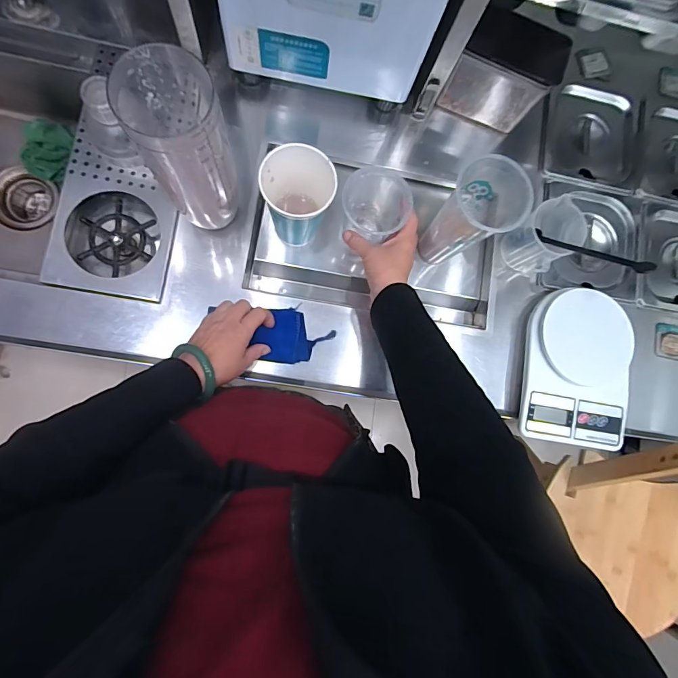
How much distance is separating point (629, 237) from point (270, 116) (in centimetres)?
58.3

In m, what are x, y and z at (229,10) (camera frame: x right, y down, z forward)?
(-0.124, -0.369, 0.448)

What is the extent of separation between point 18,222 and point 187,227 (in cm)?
35.6

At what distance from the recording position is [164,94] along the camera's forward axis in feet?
1.240

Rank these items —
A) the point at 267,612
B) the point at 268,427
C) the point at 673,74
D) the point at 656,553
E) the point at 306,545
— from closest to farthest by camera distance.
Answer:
the point at 267,612, the point at 306,545, the point at 268,427, the point at 673,74, the point at 656,553

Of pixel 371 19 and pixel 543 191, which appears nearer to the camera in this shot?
pixel 371 19

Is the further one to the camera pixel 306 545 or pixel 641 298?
pixel 641 298

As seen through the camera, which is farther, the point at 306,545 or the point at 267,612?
the point at 306,545

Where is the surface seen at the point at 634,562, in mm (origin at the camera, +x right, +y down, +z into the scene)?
(550, 417, 743)

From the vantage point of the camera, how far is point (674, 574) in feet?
2.483

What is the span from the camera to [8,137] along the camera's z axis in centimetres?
68.5

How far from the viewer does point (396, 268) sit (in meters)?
0.465

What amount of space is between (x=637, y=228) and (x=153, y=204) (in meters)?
0.703

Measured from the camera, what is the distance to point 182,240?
534 millimetres

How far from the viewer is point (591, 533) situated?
738 mm

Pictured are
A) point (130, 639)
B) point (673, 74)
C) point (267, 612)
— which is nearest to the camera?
point (130, 639)

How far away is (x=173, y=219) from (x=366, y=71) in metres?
0.313

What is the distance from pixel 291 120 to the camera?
62.3 cm

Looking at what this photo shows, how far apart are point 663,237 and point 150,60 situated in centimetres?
71.8

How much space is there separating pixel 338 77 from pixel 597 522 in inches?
34.05

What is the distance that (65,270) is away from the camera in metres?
0.495

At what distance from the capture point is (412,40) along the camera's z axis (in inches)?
18.03

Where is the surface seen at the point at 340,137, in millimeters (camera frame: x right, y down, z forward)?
(3, -327, 647)
